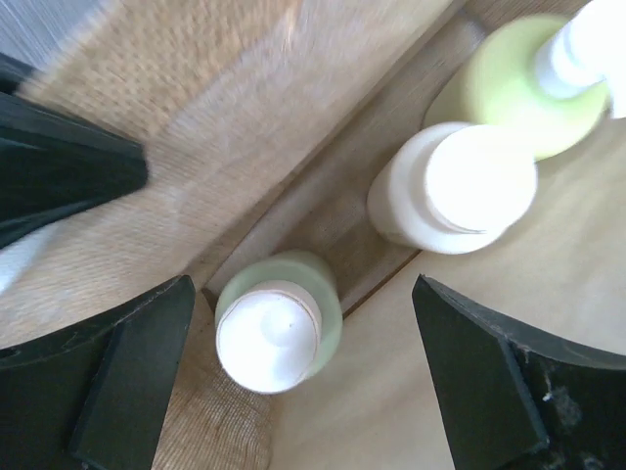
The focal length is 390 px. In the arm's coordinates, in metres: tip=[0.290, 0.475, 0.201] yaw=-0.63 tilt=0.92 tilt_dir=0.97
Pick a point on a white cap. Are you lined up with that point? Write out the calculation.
White cap: pixel (268, 340)
Going straight down, the gripper lands at: (306, 278)
Gap right in the picture ≈ -0.015 m
Gap up in the picture ≈ -0.025 m
Picture right, in the arm's axes = (cos(yaw), sin(yaw)) = (cos(-0.63), sin(-0.63)) = (0.808, -0.589)
Picture up, in the arm's axes = (-sin(yaw), cos(yaw)) = (0.589, 0.808)
Move = gap right × picture right + gap up × picture up = -0.015 × (0.808, -0.589) + (-0.025) × (0.589, 0.808) = (-0.027, -0.011) m
Goal = tip + move = (0.290, 0.475) + (-0.027, -0.011) = (0.263, 0.464) m
Distance to move = √((-0.027)² + (-0.011)²) = 0.029 m
Lined up (within 0.02 m)? 0.029 ≥ 0.02, so no
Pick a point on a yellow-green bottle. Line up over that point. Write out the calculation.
Yellow-green bottle: pixel (540, 77)
Going straight down, the gripper lands at: (306, 278)
Gap right in the picture ≈ 0.104 m
Gap up in the picture ≈ 0.090 m
Picture right, in the arm's axes = (cos(yaw), sin(yaw)) = (cos(-0.63), sin(-0.63)) = (0.808, -0.589)
Picture up, in the arm's axes = (-sin(yaw), cos(yaw)) = (0.589, 0.808)
Move = gap right × picture right + gap up × picture up = 0.104 × (0.808, -0.589) + 0.090 × (0.589, 0.808) = (0.137, 0.011) m
Goal = tip + move = (0.290, 0.475) + (0.137, 0.011) = (0.427, 0.486) m
Distance to move = √(0.137² + 0.011²) = 0.137 m
Lined up to begin with (within 0.02 m)? 0.137 ≥ 0.02, so no
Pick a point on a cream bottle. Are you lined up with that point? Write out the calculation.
Cream bottle: pixel (460, 183)
Going straight down, the gripper lands at: (306, 278)
Gap right in the picture ≈ 0.065 m
Gap up in the picture ≈ 0.042 m
Picture right, in the arm's axes = (cos(yaw), sin(yaw)) = (cos(-0.63), sin(-0.63)) = (0.808, -0.589)
Picture up, in the arm's axes = (-sin(yaw), cos(yaw)) = (0.589, 0.808)
Move = gap right × picture right + gap up × picture up = 0.065 × (0.808, -0.589) + 0.042 × (0.589, 0.808) = (0.077, -0.004) m
Goal = tip + move = (0.290, 0.475) + (0.077, -0.004) = (0.367, 0.471) m
Distance to move = √(0.077² + (-0.004)²) = 0.077 m
Lined up (within 0.02 m)? 0.077 ≥ 0.02, so no
